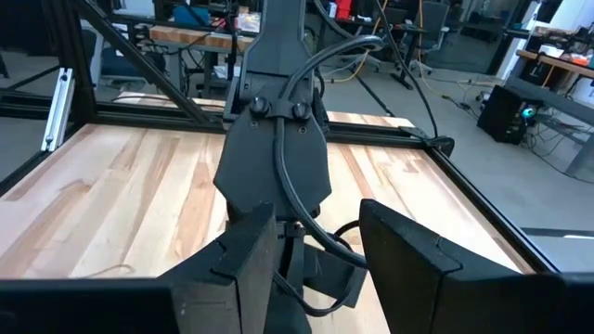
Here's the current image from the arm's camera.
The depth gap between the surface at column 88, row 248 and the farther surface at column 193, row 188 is twelve centimetres.
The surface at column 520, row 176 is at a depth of two hundred sixty-four centimetres.
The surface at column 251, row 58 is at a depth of twenty-four centimetres.
